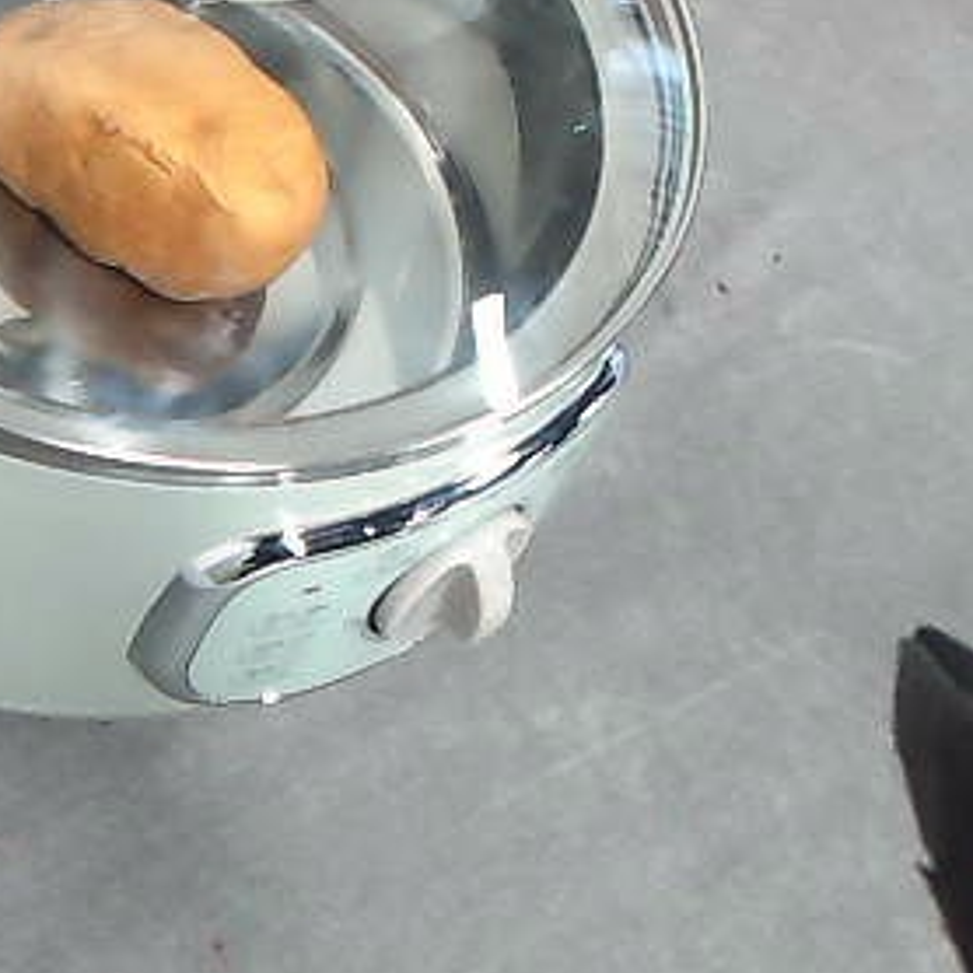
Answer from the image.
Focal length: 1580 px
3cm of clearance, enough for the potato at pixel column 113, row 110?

no

